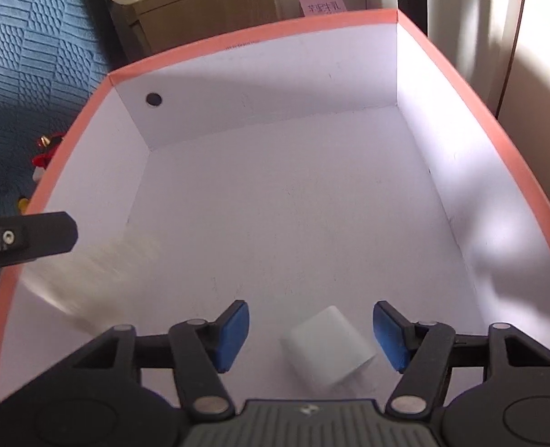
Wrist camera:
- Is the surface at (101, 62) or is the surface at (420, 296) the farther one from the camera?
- In terms of distance to the camera, between the surface at (101, 62) and the surface at (420, 296) the larger belongs to the surface at (101, 62).
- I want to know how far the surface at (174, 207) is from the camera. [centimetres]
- Looking through the camera, the surface at (174, 207) is about 31.3 centimeters away.
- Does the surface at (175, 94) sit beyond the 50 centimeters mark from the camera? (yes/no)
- no
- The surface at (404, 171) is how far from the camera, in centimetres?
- The estimated depth of the surface at (404, 171) from the camera is 28.3 centimeters.
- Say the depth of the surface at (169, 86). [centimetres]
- The camera depth at the surface at (169, 86) is 31.3 centimeters.
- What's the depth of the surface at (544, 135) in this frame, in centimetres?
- Looking through the camera, the surface at (544, 135) is about 26.4 centimeters away.
